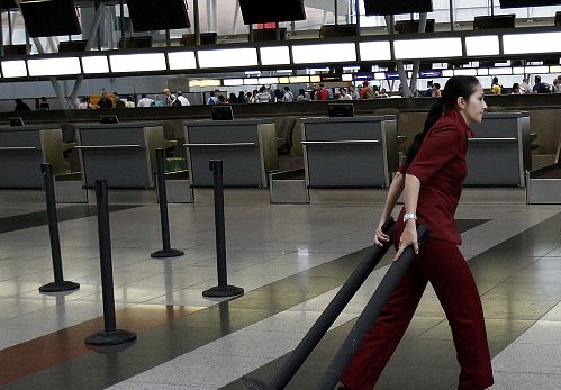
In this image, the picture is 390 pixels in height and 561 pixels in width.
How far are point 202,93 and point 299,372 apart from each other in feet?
85.1

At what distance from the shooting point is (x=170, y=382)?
17.3 ft

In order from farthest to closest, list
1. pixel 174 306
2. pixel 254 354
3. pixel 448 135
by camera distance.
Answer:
pixel 174 306, pixel 254 354, pixel 448 135

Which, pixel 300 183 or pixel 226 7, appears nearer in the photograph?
pixel 300 183

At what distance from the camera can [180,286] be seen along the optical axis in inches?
318

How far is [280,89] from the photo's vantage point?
1389 inches

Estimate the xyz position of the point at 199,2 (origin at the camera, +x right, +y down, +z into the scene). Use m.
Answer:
(-1.96, -4.66, 22.79)

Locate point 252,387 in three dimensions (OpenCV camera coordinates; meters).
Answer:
(-0.13, 0.91, 4.53)

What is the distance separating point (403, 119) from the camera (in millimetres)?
16603

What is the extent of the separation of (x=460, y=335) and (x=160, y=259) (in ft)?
17.9

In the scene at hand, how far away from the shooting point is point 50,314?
7.28m

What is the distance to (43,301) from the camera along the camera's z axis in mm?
7731

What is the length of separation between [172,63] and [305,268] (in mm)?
9074

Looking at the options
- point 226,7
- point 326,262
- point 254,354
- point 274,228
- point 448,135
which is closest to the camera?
point 448,135

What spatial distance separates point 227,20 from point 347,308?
53.7 ft

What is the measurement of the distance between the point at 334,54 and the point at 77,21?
14.6ft

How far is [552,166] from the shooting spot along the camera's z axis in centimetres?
1447

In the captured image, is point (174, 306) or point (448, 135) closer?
point (448, 135)

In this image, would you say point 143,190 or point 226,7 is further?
point 226,7

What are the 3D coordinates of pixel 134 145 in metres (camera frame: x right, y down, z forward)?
(-2.29, -0.78, 14.87)

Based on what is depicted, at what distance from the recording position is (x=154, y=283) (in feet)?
27.1

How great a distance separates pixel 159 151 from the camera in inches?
399

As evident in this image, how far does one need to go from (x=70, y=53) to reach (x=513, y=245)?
10.9 meters
